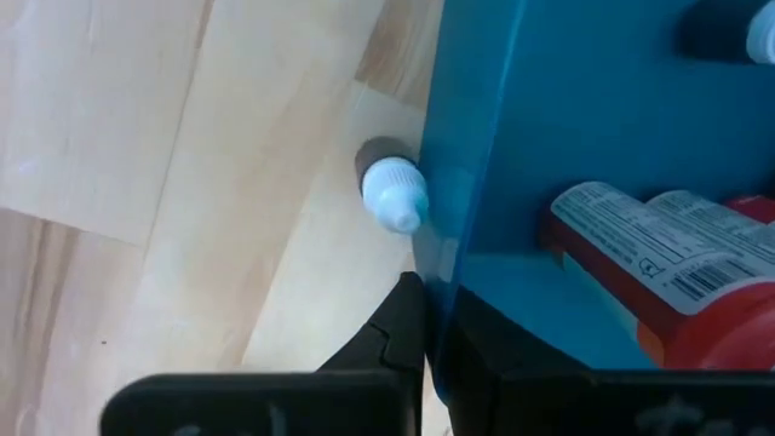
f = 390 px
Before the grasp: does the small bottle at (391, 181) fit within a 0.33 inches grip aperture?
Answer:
no
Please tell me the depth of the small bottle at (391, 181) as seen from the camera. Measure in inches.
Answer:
Roughly 4.5 inches from the viewpoint.
